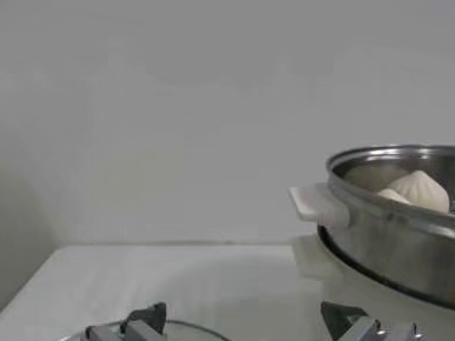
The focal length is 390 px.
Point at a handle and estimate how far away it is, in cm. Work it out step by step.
Position in the image: (319, 206)
Edges: (294, 204), (343, 204)
Apparent span = 343 - 294 = 49 px
Real span ~ 4.6 cm
Distance from the camera = focal length * real span / apparent span = 390 * 4.6 / 49 = 36.6 cm
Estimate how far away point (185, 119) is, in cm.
65.0
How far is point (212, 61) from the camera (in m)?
0.62
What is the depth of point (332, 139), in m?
0.66
